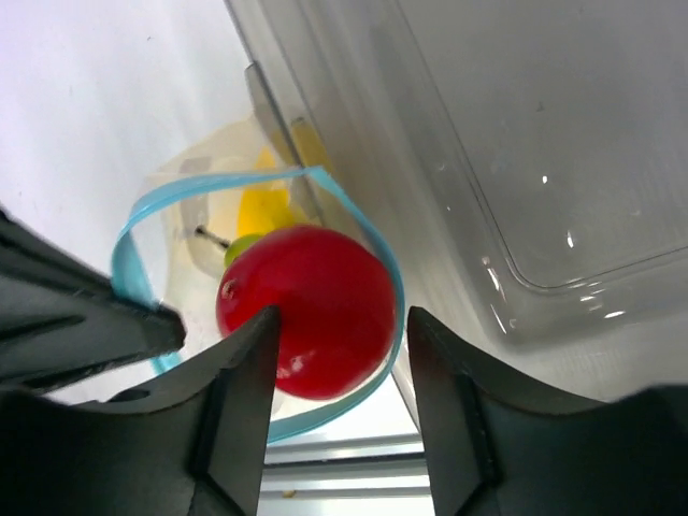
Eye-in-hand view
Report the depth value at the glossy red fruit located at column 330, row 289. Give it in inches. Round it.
6 in
